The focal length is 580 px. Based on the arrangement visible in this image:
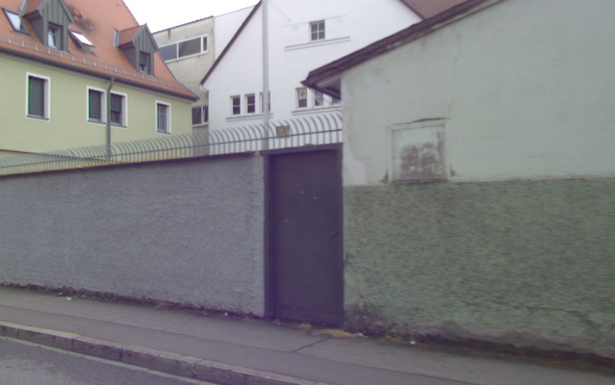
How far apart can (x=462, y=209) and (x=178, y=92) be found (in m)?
22.1

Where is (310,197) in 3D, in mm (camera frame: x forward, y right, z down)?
(7105, 23, 53)

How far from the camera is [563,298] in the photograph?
5573 millimetres

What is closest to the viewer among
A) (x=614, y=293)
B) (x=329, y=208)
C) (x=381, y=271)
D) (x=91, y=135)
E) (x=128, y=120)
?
(x=614, y=293)

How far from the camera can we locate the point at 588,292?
548 centimetres

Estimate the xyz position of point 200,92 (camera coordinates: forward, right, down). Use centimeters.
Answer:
(3084, -583, -529)

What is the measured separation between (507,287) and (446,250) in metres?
0.66

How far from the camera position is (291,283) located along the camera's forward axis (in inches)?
282

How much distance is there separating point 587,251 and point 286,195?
3.31 m

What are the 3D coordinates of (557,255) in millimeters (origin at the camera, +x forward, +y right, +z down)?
(5584, 2240, 562)

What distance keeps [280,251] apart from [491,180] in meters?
2.68

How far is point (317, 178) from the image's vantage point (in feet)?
23.2

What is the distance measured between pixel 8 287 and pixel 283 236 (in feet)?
20.4

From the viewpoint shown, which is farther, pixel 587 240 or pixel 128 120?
pixel 128 120

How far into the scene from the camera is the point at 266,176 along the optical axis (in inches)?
288

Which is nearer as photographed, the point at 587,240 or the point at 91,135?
the point at 587,240

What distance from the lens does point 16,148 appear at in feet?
61.3

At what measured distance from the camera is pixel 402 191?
251 inches

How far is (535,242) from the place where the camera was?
5691 millimetres

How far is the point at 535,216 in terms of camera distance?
5.72m

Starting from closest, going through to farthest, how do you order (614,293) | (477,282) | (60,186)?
(614,293)
(477,282)
(60,186)

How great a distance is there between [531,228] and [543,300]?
652mm
